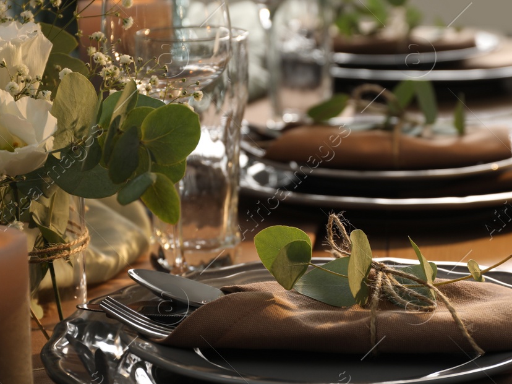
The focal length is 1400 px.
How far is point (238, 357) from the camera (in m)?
0.64
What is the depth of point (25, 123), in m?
0.64
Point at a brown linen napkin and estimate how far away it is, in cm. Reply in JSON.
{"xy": [352, 323], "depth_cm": 63.8}
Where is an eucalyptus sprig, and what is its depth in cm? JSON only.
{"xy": [357, 273], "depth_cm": 65.9}
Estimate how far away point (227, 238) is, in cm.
90.3
